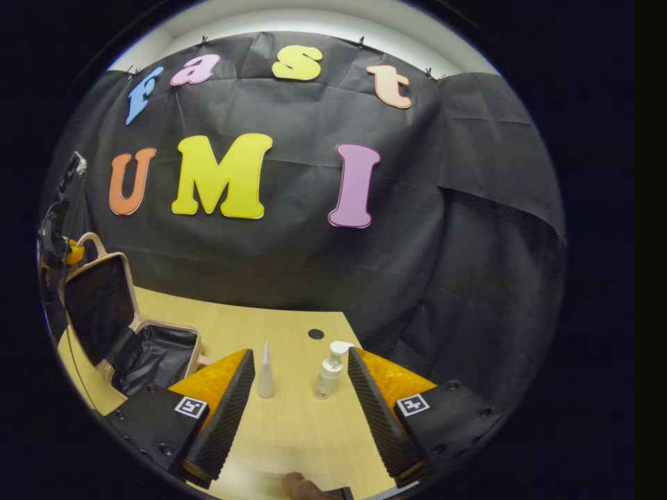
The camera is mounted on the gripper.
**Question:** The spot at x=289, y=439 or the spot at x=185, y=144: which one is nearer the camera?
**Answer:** the spot at x=289, y=439

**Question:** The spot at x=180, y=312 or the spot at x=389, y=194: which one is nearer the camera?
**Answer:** the spot at x=180, y=312

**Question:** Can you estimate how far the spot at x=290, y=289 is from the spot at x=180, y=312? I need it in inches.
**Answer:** 16.1 inches

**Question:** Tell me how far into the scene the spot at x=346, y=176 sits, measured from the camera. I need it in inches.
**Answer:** 27.9 inches

